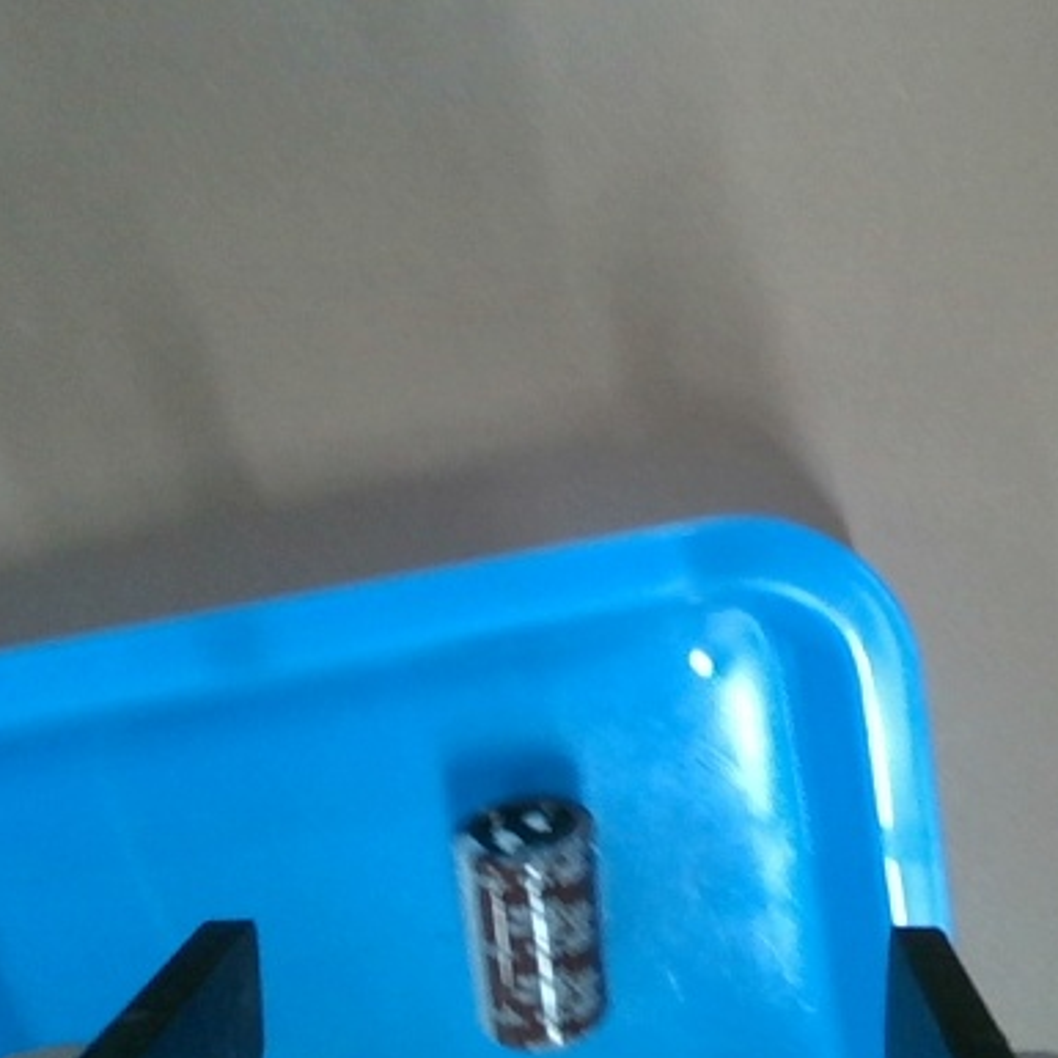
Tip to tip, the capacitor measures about 2 inches.
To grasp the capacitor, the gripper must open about 1 inch.
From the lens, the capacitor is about 9 inches away.
